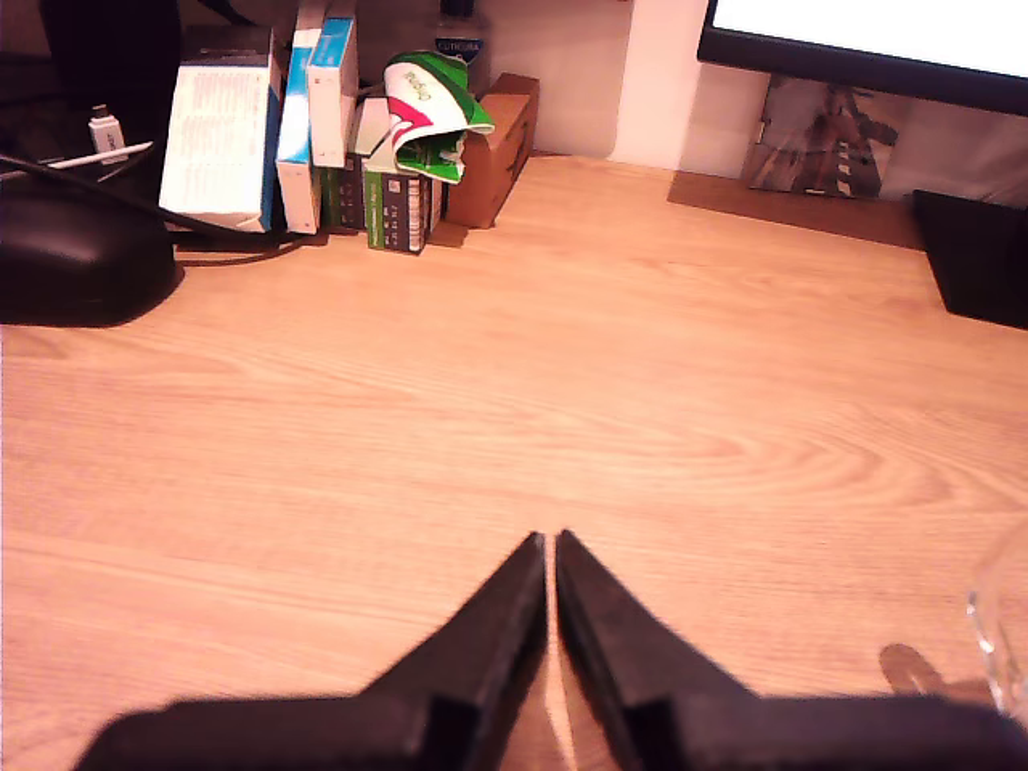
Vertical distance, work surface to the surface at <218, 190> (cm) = 3.5
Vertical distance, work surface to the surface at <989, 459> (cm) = 0.0
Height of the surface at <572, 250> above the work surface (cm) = 0.0
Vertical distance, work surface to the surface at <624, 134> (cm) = 1.9
